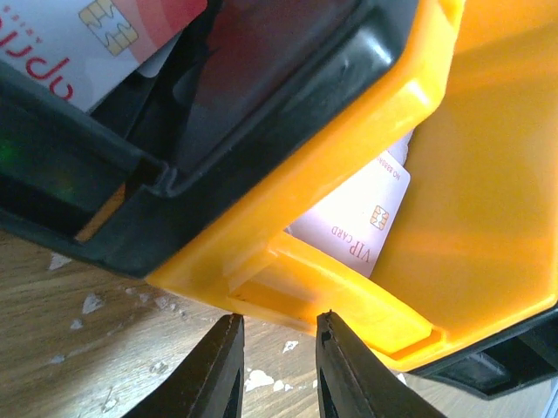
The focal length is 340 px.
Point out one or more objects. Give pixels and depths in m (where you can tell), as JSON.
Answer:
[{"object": "pale VIP card", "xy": [352, 221], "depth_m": 0.140}, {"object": "orange bin", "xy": [349, 296], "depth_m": 0.098}, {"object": "red-and-white card", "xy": [97, 35]}]

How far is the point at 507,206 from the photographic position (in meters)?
0.131

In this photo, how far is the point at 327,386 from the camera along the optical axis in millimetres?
87

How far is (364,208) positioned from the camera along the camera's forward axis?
0.475ft

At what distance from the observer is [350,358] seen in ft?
0.220

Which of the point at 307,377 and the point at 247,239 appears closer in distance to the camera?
the point at 247,239

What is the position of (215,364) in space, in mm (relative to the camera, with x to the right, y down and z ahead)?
(-12, 30, 66)

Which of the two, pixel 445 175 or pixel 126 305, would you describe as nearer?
pixel 126 305

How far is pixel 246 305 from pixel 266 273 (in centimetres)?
1.1

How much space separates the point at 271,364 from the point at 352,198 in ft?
0.241

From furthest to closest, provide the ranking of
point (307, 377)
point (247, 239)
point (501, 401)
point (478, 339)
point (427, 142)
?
point (501, 401) → point (427, 142) → point (307, 377) → point (478, 339) → point (247, 239)

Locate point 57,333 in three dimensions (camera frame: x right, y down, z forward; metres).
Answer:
(-0.057, 0.031, 0.087)

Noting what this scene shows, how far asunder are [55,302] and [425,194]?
0.148 m

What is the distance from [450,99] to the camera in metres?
0.169

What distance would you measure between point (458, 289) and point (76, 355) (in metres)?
0.129

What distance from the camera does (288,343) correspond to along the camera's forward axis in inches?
5.56

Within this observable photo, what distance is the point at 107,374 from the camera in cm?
9.5

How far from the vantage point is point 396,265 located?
0.150 meters
